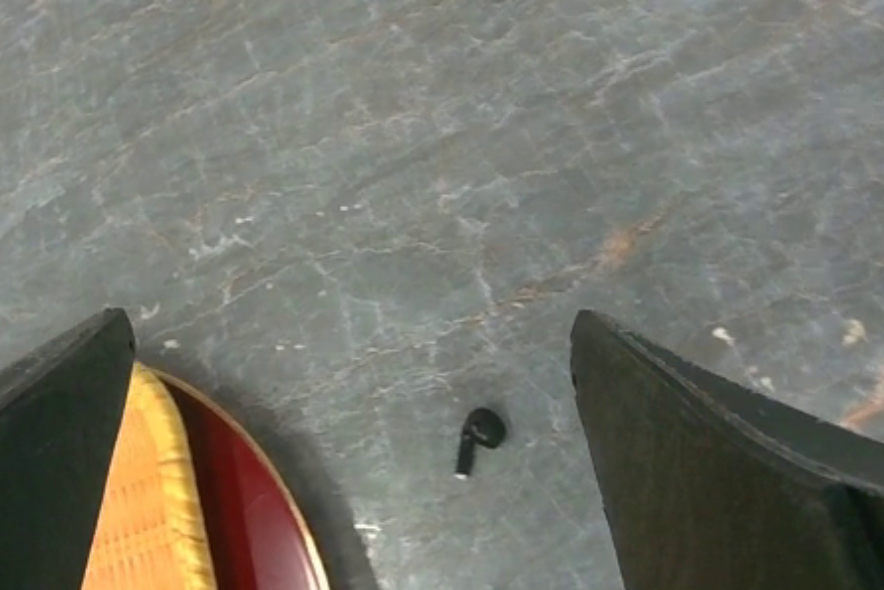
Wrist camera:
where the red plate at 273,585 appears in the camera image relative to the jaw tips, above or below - below
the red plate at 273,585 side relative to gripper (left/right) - left
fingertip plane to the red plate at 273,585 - 2 cm
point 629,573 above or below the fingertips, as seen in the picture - below
